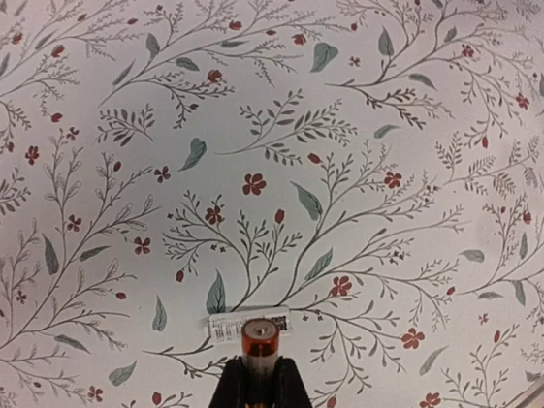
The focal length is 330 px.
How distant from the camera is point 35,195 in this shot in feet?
0.752

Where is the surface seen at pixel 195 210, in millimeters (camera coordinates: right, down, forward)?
(-55, 5, 232)

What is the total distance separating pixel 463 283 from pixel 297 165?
0.163 metres

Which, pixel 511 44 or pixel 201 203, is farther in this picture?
pixel 511 44

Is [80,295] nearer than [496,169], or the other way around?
[80,295]

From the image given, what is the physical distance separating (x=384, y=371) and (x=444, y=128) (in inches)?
7.87

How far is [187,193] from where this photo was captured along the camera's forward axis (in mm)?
233

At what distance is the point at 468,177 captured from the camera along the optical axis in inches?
9.50

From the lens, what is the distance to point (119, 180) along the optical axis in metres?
0.233

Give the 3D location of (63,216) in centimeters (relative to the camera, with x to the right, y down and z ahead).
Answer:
(-16.6, 1.0, 22.8)

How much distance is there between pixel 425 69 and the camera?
0.253 metres

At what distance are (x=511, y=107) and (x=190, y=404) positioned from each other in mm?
382

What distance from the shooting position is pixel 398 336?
0.224 metres

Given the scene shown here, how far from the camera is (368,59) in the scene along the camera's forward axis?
25.2 centimetres

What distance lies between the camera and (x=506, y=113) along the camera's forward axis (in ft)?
0.824

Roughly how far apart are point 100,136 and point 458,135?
0.295 meters

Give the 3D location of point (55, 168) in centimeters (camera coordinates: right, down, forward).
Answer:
(-17.9, -3.0, 23.3)

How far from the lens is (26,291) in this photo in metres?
0.219

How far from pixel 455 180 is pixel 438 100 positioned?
0.070 meters

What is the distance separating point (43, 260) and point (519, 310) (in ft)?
1.346
